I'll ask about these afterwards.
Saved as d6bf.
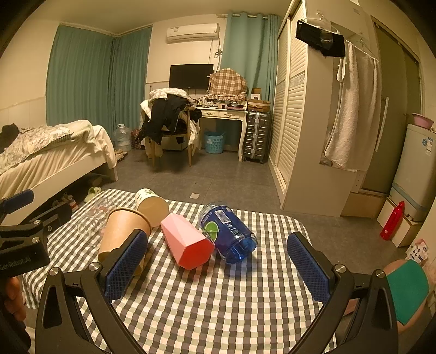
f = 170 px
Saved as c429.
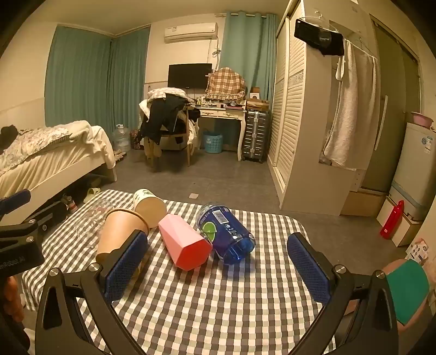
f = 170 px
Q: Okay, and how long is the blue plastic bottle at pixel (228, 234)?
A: around 12.1 centimeters
